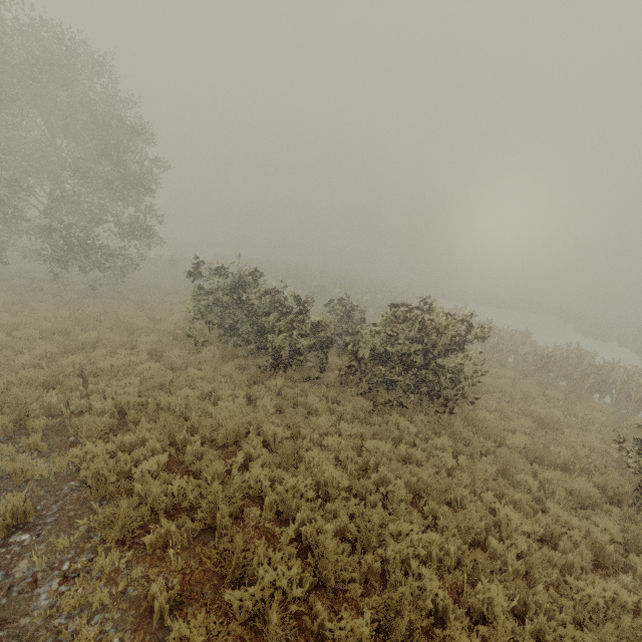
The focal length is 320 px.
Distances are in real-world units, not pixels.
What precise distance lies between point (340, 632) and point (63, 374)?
9151mm

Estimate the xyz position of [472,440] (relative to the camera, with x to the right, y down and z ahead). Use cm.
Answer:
(401, 316, 846)

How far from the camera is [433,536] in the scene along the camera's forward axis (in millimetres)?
5359

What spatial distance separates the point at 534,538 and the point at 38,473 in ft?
29.5

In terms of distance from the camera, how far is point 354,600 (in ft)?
14.6

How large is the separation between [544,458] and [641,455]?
5.90 feet

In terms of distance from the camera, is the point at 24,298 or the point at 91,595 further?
the point at 24,298

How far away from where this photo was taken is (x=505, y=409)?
10.6 meters

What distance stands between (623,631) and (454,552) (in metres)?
2.12

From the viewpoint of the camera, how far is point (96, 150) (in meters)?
14.4

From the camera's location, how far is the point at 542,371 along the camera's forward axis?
48.8 feet

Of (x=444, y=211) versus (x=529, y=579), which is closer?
(x=529, y=579)

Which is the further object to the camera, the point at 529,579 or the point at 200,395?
the point at 200,395

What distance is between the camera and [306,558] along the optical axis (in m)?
4.95

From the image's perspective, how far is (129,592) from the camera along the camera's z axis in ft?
13.5

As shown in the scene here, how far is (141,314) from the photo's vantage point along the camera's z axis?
49.0 ft

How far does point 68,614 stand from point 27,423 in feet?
14.3

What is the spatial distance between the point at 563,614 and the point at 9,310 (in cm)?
1824

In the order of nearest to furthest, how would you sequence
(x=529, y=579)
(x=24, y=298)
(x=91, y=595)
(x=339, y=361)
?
(x=91, y=595) < (x=529, y=579) < (x=339, y=361) < (x=24, y=298)

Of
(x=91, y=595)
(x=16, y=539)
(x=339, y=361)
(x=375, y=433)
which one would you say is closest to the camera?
(x=91, y=595)

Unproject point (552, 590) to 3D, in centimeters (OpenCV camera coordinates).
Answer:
(351, 409, 488)

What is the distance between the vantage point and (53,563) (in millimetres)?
4316
